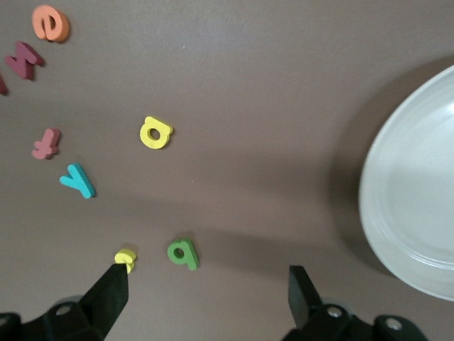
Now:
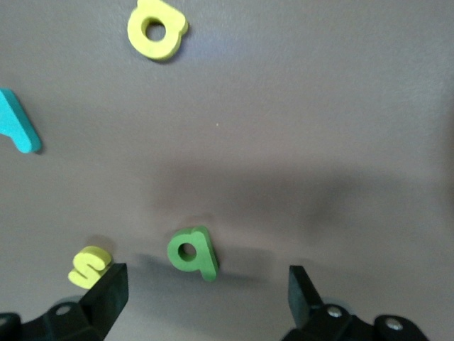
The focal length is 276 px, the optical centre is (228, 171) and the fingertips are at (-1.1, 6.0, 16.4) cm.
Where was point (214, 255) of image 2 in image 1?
[195, 254]
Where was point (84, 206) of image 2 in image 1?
[119, 226]
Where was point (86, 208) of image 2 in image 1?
[121, 227]
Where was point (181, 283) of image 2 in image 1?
[177, 271]
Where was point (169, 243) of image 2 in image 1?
[168, 248]
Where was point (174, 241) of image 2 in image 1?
[171, 247]
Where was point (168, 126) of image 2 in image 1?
[164, 182]
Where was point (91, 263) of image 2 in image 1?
[124, 259]
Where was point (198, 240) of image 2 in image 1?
[185, 246]
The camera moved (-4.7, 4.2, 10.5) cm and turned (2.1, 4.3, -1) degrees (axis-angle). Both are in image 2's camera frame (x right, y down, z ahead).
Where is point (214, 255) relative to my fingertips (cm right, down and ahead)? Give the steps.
Match in image 1: (195, 254)
Lens distortion: small
Without the rotation = (195, 254) rotated by (-2.1, -4.3, 1) degrees = (172, 265)
Disparity in x = 172 - 214 = -42 px
Pixels from centre = 172 - 228 = -56 px
Depth = (focal length * move right - pixels from centre * move ahead) / disparity = (276 * (-4.7) - (-56) * 10.5) / (-42) = (-1297.2 - (-588)) / (-42) = -709.2 / (-42) = 16.9 cm
Right of the camera = (x - centre x) * depth / focal length = (214 - 228) * 16.9 / 276 = -0.9 cm
Down from the camera = (y - centre y) * depth / focal length = (255 - 171) * 16.9 / 276 = 5.1 cm
Offset = (right, down, depth) - fingertips = (-0.9, 5.1, 16.9) - (-1.1, 6.0, 16.4) = (0.2, -0.9, 0.5) cm
Between the fingers? maybe
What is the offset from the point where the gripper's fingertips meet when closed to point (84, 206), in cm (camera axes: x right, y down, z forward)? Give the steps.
Match in image 1: (119, 226)
Lens distortion: small
Without the rotation = (119, 226) rotated by (-2.1, -4.3, 1) degrees = (92, 236)
Disparity in y = 236 - 206 = 30 px
Pixels from centre = 236 - 171 = 65 px
Depth = (focal length * move down - pixels from centre * move ahead) / disparity = (276 * 4.2 - 65 * 10.5) / 30 = (1159.2 - 682.5) / 30 = 476.7 / 30 = 15.9 cm
Right of the camera = (x - centre x) * depth / focal length = (84 - 228) * 15.9 / 276 = -8.3 cm
Down from the camera = (y - centre y) * depth / focal length = (206 - 171) * 15.9 / 276 = 2.0 cm
Offset = (right, down, depth) - fingertips = (-8.3, 2.0, 15.9) - (-1.1, 6.0, 16.4) = (-7.2, -4.0, -0.5) cm
Between the fingers? no
